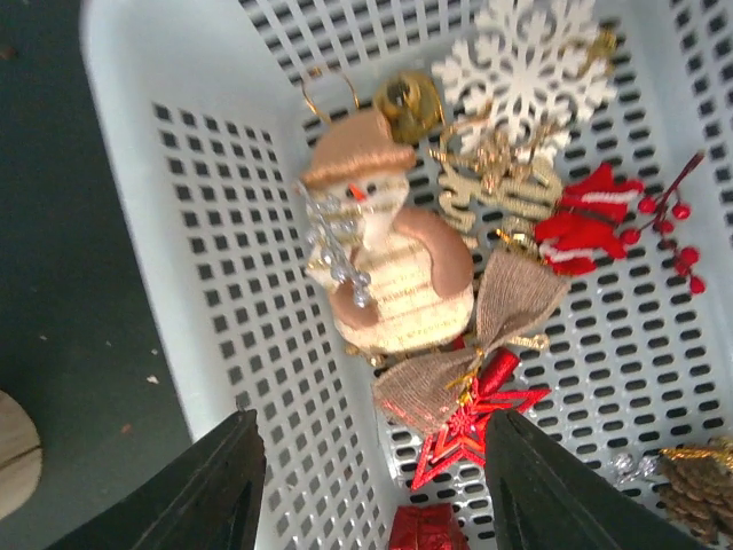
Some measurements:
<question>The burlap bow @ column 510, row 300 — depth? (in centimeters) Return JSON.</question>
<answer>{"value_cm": 22.4}</answer>
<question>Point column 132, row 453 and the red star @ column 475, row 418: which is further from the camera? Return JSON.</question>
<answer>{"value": "point column 132, row 453"}</answer>
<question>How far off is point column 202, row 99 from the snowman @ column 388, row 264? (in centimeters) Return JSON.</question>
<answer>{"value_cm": 11.3}</answer>
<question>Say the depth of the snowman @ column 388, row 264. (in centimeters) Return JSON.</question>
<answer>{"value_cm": 22.8}</answer>
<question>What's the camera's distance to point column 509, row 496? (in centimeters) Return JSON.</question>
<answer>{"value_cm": 8.1}</answer>
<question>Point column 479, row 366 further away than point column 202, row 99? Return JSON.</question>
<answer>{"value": true}</answer>
